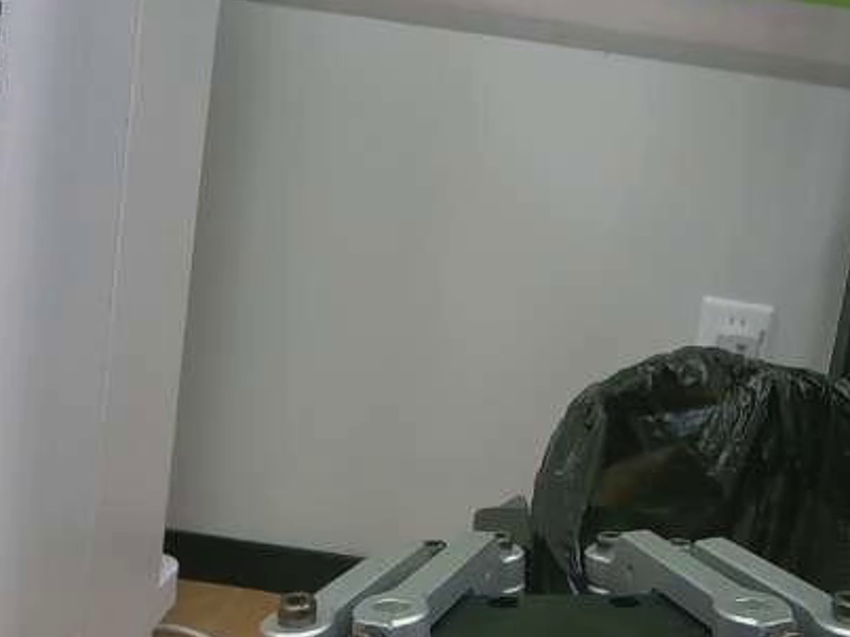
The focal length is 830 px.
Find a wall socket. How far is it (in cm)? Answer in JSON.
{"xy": [732, 325], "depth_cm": 95.5}
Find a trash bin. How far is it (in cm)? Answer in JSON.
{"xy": [844, 505], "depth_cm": 27.7}
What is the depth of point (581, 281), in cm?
95.9
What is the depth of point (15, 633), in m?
0.532
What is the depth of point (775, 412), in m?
0.276
